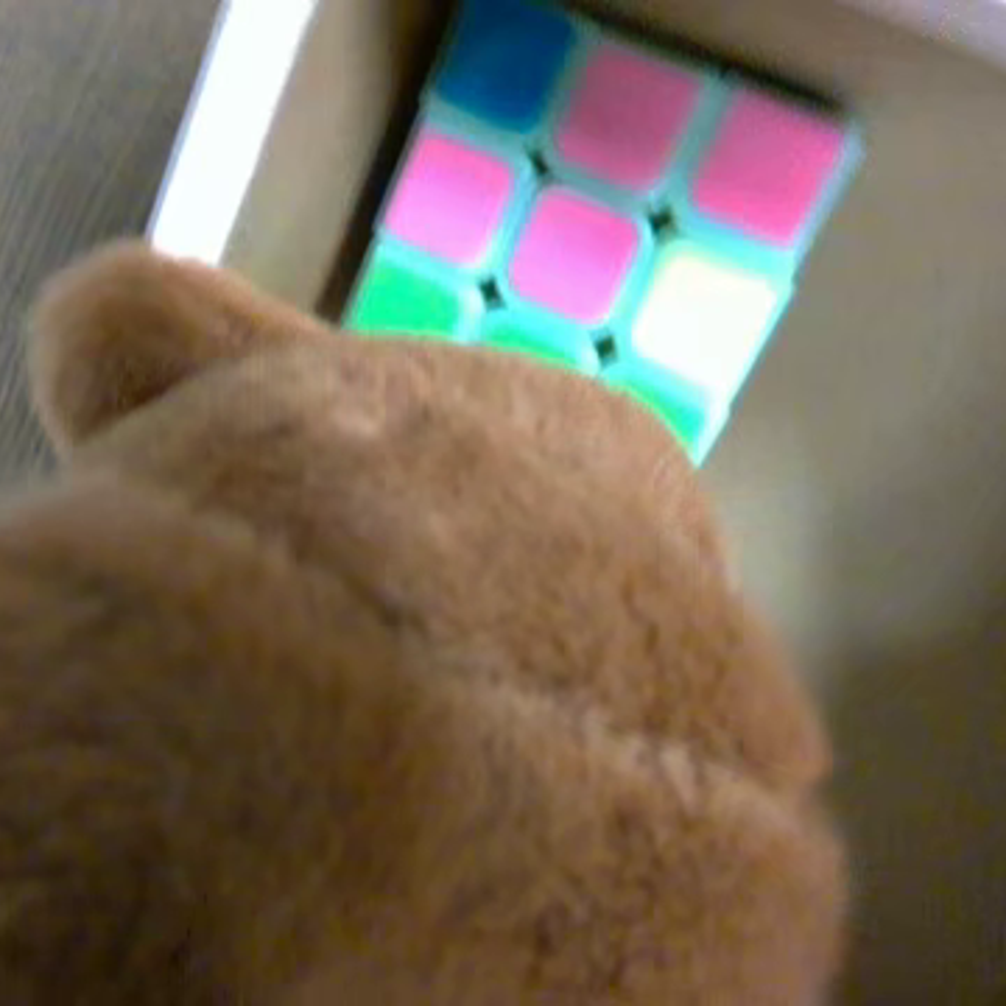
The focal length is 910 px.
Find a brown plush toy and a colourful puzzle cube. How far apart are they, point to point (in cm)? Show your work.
Brown plush toy: pixel (325, 722), depth ≈ 6.8 cm
Colourful puzzle cube: pixel (618, 183), depth ≈ 12.7 cm
Gap across the image ≈ 7.2 cm
Depth gap = 12.7 − 6.8 = 5.9 cm
Total distance = √(gap across the image² + depth gap²) = √(7.2² + 5.9²) = 9.3 cm
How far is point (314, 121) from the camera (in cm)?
11.2
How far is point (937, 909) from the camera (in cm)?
19.5
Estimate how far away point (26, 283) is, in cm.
22.1
